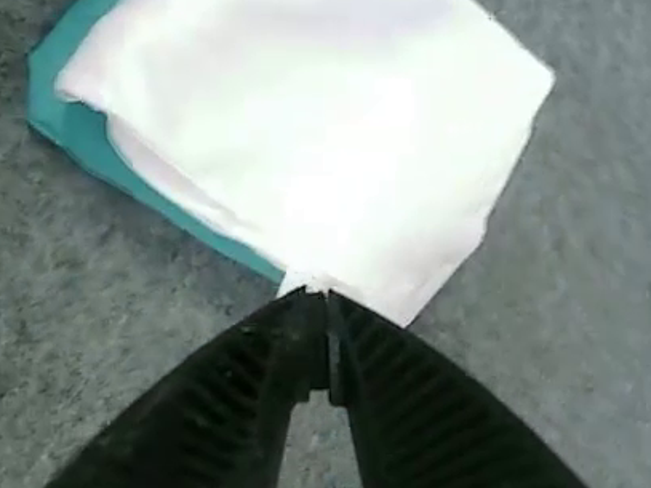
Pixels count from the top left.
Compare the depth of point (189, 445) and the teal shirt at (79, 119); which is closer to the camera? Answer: Point (189, 445)
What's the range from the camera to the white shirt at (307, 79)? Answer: 0.263 m
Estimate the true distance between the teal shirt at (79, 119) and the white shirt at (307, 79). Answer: 0.080 m
